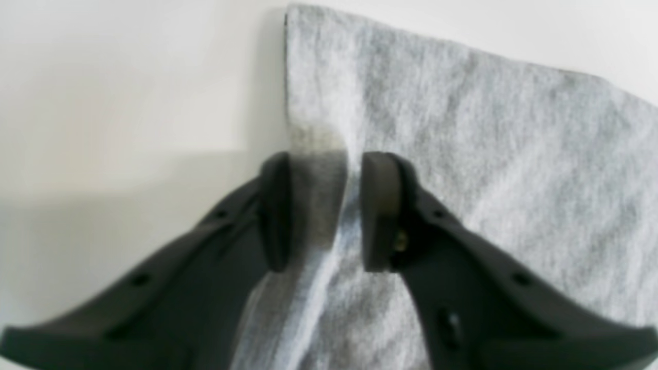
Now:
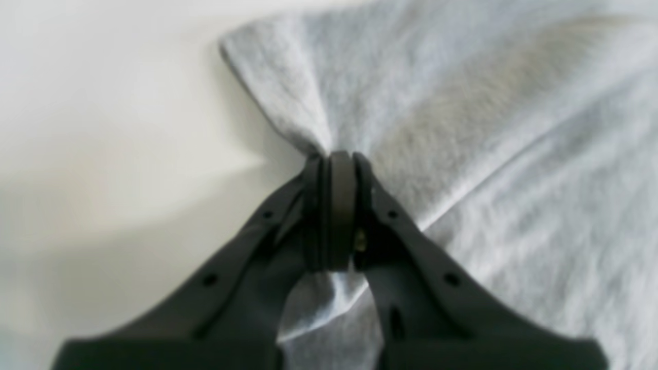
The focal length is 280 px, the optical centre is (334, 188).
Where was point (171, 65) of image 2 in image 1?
[209, 113]
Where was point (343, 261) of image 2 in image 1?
on the gripper
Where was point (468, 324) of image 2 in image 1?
on the gripper
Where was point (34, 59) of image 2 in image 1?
[44, 65]
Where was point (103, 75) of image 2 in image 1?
[125, 105]
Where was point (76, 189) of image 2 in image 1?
[65, 234]
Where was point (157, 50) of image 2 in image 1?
[195, 92]
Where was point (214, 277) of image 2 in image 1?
on the gripper
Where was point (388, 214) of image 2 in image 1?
on the gripper
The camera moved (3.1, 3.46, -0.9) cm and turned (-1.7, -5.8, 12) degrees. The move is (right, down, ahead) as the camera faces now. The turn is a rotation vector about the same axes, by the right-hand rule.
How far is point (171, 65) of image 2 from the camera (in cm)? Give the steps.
Same point in image 1: (209, 113)
Lens distortion: small
Without the rotation = (209, 113) rotated by (1.7, 5.8, -12) degrees = (228, 131)
Disparity in y = 131 - 65 = 66 px
Pixels from centre = 131 - 188 = -57 px
Depth = (focal length * move down - pixels from centre * move ahead) / disparity = (280 * 3.46 - (-57) * (-0.9)) / 66 = (968.8 - 51.3) / 66 = 917.5 / 66 = 13.9 cm
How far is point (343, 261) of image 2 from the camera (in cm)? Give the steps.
Same point in image 1: it moves with the camera, so can't triangulate
Estimated depth ~ 9.7 cm
